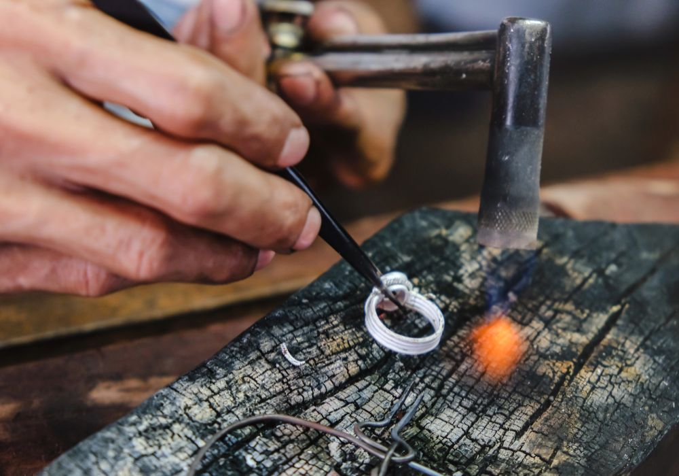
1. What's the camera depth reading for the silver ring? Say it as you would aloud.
Two hundred thirty-six millimetres.
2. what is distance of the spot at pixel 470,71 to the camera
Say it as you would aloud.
Two hundred thirty-one millimetres.
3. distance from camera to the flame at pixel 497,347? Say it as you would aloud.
Two hundred thirty millimetres.
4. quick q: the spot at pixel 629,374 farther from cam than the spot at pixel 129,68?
Yes.
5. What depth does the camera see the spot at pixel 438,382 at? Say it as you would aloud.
Two hundred eighteen millimetres.
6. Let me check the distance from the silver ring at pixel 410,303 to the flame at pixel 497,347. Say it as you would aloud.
Twenty-five millimetres.
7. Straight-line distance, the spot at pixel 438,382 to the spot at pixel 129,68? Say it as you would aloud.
One hundred one millimetres.
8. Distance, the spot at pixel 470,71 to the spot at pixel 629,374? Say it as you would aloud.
Eighty-five millimetres.
